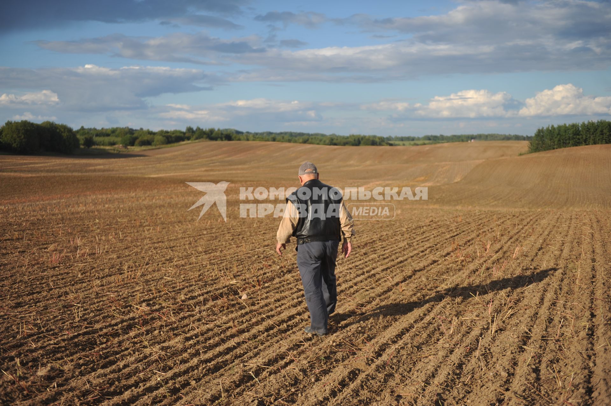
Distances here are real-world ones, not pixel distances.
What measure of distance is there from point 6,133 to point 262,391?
71.0 metres

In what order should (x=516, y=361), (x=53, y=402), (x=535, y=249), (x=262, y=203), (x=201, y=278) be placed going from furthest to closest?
(x=262, y=203) → (x=535, y=249) → (x=201, y=278) → (x=516, y=361) → (x=53, y=402)

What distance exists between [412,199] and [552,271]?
672 inches

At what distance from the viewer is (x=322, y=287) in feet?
18.0

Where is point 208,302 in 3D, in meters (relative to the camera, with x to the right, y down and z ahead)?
(-1.54, 1.57, 6.78)

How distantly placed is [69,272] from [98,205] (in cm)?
1218

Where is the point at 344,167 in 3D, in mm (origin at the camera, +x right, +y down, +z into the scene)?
(5093, -4660, 55594)

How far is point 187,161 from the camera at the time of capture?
212 feet

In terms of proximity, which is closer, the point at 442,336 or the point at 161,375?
the point at 161,375

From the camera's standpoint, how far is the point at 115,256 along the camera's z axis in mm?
9727

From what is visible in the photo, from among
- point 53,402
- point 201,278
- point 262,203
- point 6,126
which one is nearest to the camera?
point 53,402

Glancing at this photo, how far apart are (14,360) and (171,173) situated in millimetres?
43179

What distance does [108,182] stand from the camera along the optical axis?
2967cm

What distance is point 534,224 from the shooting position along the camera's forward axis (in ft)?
46.0

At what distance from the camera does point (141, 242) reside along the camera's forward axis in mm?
11469

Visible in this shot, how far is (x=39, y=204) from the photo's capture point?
19547 millimetres

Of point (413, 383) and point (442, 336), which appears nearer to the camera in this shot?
point (413, 383)

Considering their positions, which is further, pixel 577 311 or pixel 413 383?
pixel 577 311

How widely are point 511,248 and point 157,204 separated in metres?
15.4

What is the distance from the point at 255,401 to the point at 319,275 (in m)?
1.69

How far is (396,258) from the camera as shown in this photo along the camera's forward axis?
9.62 metres

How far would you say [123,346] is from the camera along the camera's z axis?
17.1 ft

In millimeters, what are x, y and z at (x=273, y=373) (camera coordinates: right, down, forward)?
(-338, 1808, 4539)
